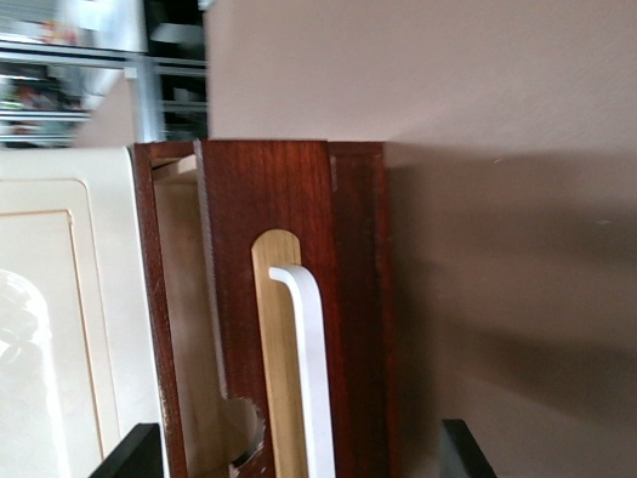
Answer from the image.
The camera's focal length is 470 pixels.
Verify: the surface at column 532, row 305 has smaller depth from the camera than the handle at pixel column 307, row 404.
Nope.

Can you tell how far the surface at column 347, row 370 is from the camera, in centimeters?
40.4

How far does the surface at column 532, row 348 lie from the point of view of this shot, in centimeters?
29.3

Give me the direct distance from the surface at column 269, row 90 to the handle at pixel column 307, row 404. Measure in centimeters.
42.9

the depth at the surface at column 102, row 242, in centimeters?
30.7

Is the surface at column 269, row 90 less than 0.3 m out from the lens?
Nope.

